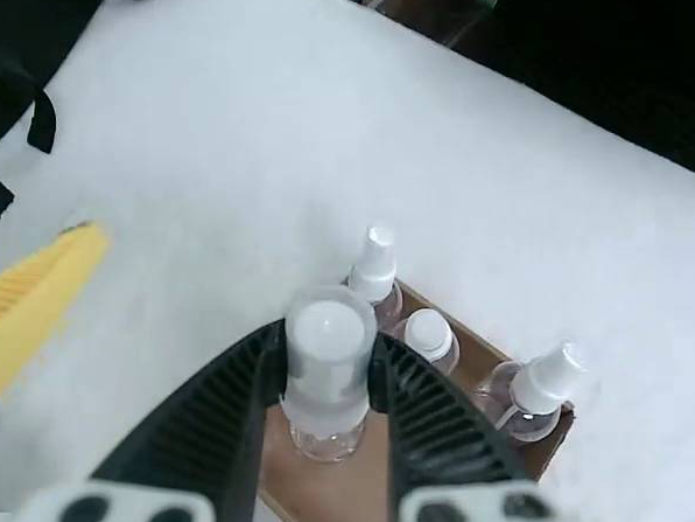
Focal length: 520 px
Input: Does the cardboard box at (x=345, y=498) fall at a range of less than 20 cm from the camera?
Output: nope
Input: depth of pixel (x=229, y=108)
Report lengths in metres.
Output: approximately 0.473 m
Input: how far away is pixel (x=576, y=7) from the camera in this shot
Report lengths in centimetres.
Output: approximately 54.6 cm
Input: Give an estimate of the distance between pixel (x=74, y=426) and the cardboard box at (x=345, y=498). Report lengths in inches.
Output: approximately 7.3 in
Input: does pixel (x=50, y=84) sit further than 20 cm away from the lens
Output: yep
